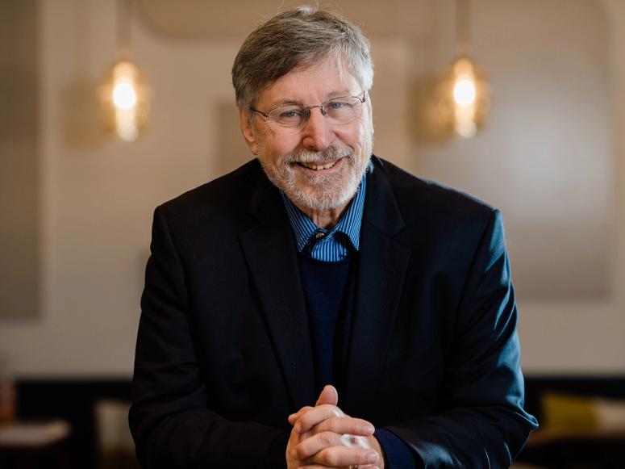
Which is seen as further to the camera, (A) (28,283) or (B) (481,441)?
(A) (28,283)

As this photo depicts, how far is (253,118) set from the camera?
162 centimetres

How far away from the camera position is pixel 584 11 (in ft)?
16.5

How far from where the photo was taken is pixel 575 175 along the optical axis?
507cm

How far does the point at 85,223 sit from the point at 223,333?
3618 mm

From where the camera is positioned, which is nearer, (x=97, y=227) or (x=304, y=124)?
(x=304, y=124)

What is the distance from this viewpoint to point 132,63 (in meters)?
4.39

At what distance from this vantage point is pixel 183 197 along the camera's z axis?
5.57 feet

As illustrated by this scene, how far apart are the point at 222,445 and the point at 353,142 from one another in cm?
61

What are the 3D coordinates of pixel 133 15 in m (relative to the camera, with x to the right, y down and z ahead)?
(-1.06, -1.30, 4.97)

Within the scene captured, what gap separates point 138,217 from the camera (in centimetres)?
500

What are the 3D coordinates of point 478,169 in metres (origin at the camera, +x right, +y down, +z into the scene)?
(1.00, -0.39, 5.03)

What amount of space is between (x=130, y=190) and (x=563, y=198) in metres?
2.61

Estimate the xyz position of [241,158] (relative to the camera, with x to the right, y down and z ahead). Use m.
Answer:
(-0.42, -0.45, 4.97)

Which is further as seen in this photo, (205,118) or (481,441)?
(205,118)

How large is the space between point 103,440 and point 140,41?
2320 mm

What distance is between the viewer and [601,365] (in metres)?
5.03

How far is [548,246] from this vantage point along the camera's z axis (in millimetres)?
5078

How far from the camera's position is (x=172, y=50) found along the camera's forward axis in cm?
500

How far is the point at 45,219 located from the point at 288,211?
3623 millimetres

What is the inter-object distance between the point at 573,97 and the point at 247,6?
6.66ft
